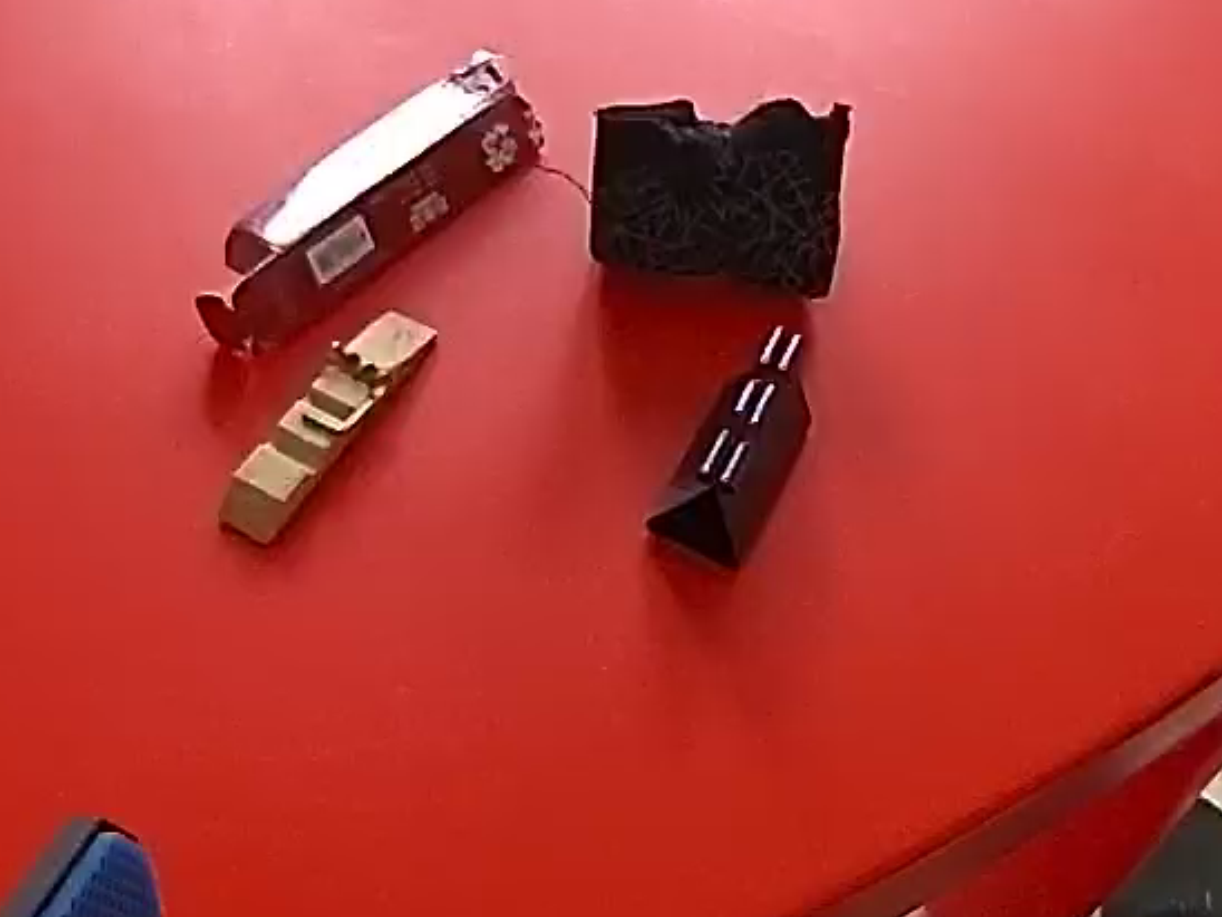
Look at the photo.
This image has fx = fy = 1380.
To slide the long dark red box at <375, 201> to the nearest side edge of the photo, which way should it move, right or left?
left
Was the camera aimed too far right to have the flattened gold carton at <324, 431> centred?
yes
